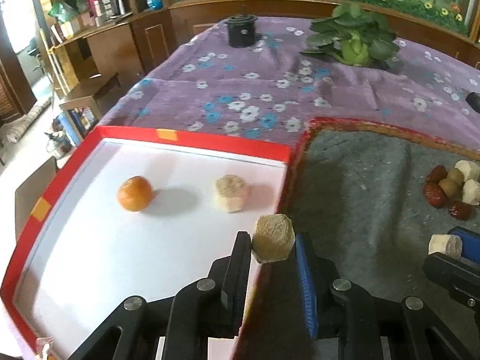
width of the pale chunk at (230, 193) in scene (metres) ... 0.03
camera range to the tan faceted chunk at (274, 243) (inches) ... 5
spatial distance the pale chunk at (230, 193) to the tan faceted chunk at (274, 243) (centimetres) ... 8
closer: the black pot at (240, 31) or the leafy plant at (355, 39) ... leafy plant
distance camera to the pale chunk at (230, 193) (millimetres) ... 193
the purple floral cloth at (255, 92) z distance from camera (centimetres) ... 33
